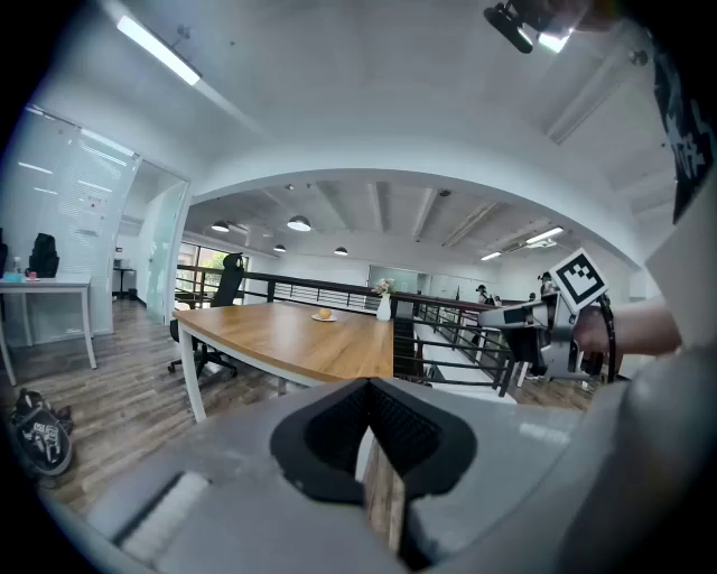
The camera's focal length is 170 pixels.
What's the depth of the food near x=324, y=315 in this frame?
Around 38.8 in
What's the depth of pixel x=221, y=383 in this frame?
Around 48.3 in
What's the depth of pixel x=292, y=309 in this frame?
Around 46.3 in
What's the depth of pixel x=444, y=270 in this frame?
Around 229.0 in
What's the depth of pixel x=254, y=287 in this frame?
Around 226.1 in
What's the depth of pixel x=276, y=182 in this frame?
Around 72.1 in
